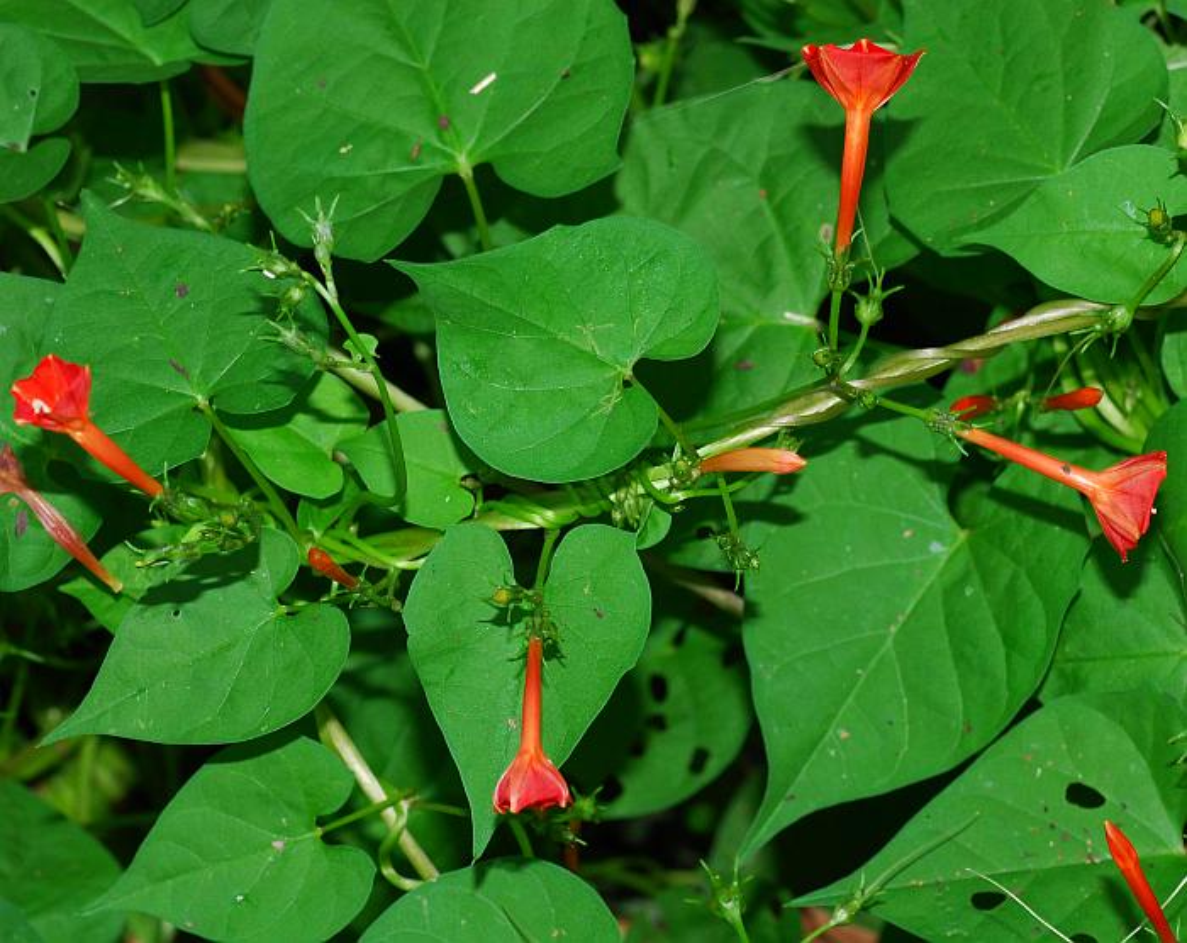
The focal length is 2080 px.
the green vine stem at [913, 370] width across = 5 mm.
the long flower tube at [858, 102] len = 31 mm.
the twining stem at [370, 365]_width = 2 mm.
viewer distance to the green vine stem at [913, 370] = 327 mm.
